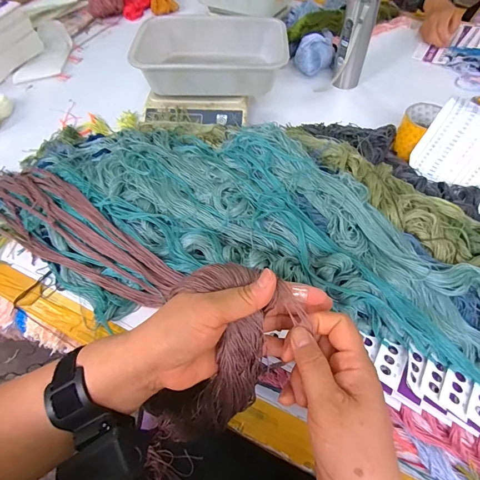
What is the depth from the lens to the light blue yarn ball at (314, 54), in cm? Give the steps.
Edge pixels: (313, 32), (313, 76)
True size parallel to the image plane ≈ 10.7 cm
Apparent size = 76 − 32 = 44 px
Focal length ≈ 330 px
Distance from the camera = focal length × true size ÷ apparent size = 330 × 10.7 ÷ 44 = 80.2 cm
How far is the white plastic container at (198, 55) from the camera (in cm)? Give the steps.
Edge pixels: (128, 55), (288, 55)
True size parallel to the image plane ≈ 31.1 cm
Apparent size = 288 − 128 = 160 px
Distance from the camera = focal length × true size ÷ apparent size = 330 × 31.1 ÷ 160 = 64.1 cm
